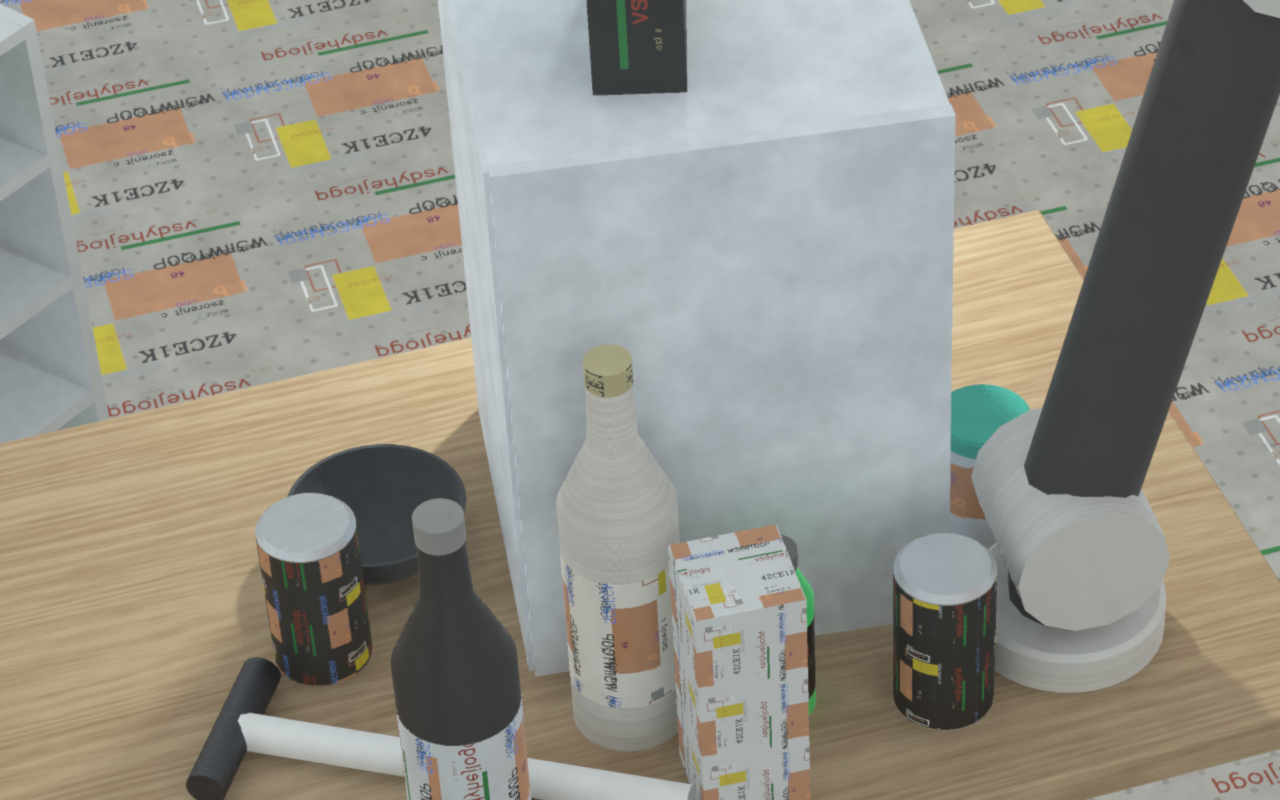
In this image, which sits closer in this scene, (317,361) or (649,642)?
(649,642)

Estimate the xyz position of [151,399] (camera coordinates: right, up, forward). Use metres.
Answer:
(-0.529, 0.001, 3.826)

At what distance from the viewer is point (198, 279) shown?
398.2cm

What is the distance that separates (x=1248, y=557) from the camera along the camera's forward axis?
241.3 centimetres

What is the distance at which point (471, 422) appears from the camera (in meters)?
2.56

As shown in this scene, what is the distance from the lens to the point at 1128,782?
2290mm

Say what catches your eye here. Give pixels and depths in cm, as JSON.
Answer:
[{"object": "hammer", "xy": [369, 750], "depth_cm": 228.0}]

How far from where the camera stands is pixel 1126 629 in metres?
2.32

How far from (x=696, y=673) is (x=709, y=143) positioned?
1.065ft

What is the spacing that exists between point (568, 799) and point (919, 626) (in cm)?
25.0

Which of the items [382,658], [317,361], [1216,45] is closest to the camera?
[1216,45]

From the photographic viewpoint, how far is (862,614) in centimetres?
236.9

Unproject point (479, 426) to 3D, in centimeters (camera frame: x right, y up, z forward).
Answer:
(-11.6, -1.9, 255.4)

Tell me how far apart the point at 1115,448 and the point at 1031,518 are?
7.5 cm

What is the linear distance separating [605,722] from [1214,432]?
1560mm

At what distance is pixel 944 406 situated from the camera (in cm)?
226.1

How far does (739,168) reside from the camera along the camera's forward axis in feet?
6.93

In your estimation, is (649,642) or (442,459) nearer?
(649,642)
